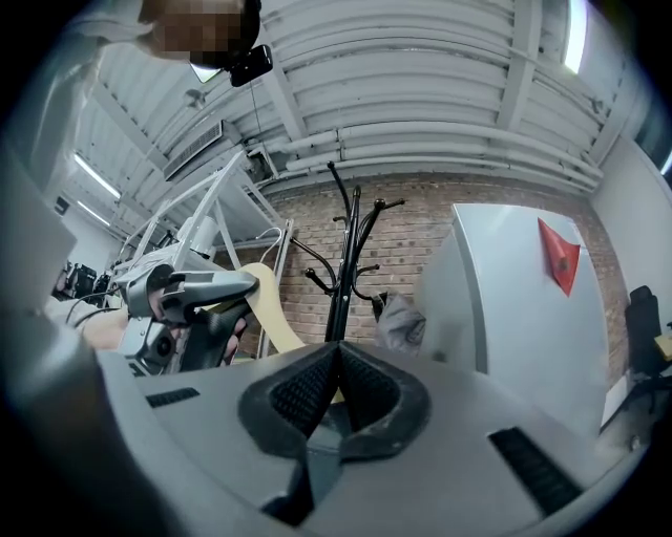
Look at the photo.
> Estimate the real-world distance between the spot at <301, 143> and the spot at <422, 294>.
~127.9 cm
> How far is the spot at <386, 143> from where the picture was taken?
~103.1 cm
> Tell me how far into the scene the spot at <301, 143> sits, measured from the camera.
~100.3 cm
